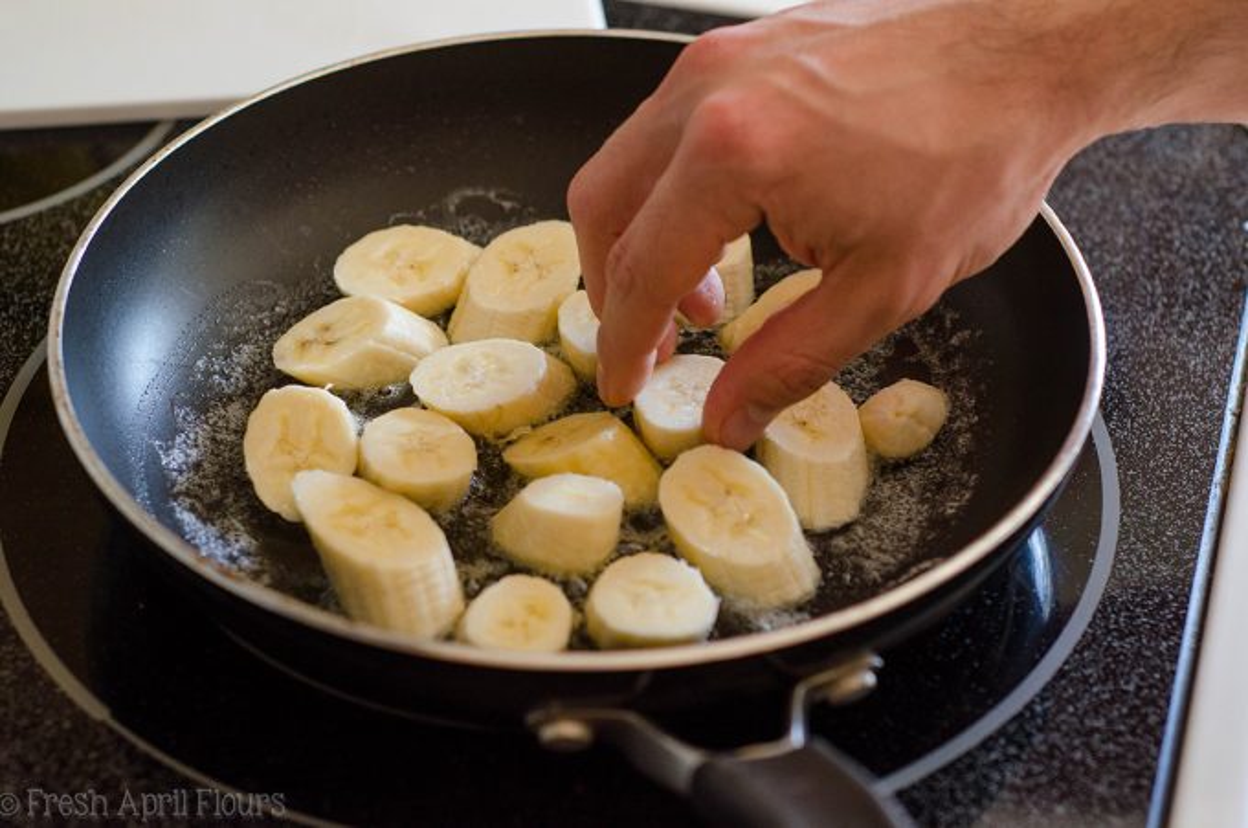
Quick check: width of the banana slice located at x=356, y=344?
0.026m
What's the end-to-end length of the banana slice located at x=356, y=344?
0.049m
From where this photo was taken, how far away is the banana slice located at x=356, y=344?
0.570m
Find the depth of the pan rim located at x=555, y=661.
0.427m
